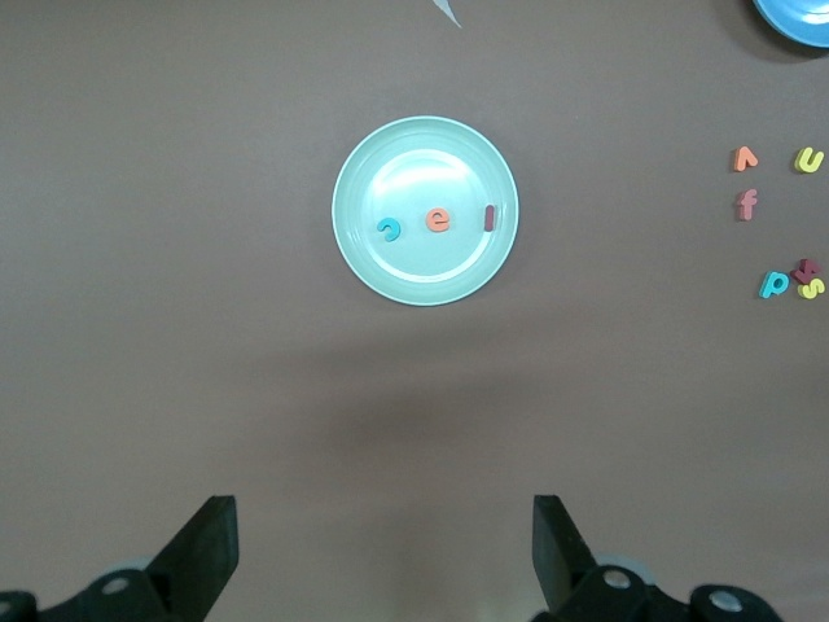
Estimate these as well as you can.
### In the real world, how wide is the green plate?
~19.8 cm

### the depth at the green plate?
~54.8 cm

